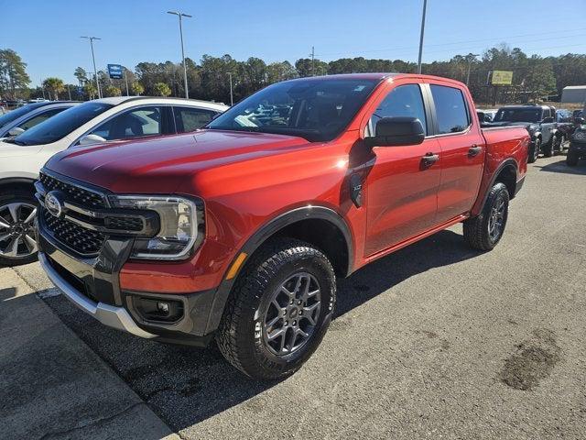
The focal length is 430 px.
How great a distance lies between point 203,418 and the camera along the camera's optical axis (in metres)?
2.38

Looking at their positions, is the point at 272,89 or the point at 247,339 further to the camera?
the point at 272,89

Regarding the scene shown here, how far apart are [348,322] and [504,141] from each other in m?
2.98

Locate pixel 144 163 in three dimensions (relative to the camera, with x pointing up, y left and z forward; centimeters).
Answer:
(30, 80, 231)

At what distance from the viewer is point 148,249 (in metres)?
2.14

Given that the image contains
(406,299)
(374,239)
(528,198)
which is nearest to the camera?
(374,239)

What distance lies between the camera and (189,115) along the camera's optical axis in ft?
18.5

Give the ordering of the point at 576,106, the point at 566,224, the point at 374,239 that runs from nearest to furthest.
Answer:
the point at 374,239, the point at 566,224, the point at 576,106

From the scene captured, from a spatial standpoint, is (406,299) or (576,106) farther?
(576,106)

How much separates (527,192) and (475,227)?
16.6ft

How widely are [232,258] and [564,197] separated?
8466 mm

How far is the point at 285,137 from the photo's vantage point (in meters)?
3.03

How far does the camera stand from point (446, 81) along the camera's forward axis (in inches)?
173

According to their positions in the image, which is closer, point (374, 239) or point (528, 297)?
point (374, 239)

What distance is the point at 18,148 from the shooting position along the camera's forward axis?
450cm

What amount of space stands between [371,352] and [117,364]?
1714 mm

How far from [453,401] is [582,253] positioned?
11.9 ft

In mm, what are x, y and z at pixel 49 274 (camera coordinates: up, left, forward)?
(-343, 1533, 2727)

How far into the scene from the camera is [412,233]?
3734 millimetres

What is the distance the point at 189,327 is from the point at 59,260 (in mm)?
1015

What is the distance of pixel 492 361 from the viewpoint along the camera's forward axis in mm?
2934

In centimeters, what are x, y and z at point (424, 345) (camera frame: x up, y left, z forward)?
(-91, -95, 314)

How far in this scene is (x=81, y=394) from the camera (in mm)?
2549
